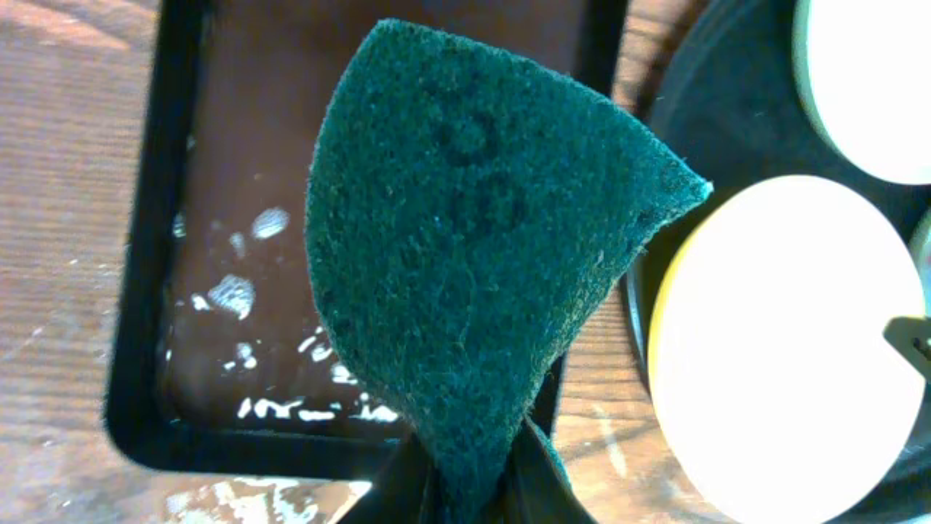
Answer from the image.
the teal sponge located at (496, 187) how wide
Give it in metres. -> 0.051 meters wide.
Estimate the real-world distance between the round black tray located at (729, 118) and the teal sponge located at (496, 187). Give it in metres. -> Somewhere around 0.251 meters.
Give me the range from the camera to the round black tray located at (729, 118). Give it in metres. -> The camera is 0.264 meters from the round black tray located at (729, 118).
